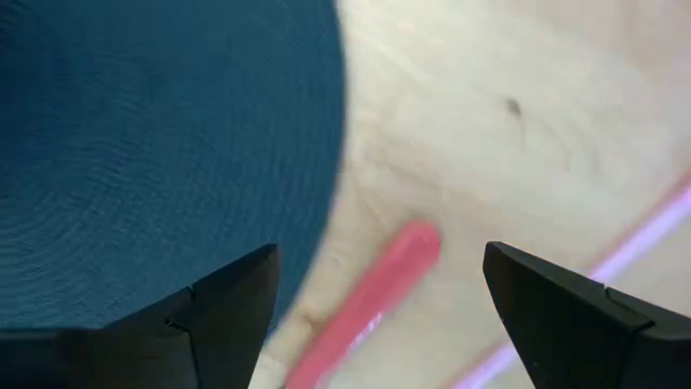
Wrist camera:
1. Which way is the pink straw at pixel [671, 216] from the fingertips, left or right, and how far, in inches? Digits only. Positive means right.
4.7
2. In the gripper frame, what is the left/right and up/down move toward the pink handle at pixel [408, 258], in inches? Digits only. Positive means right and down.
(0.7, 1.0)
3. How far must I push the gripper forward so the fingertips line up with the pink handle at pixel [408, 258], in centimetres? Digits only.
4.2
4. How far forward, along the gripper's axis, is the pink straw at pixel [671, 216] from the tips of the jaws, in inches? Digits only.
1.3
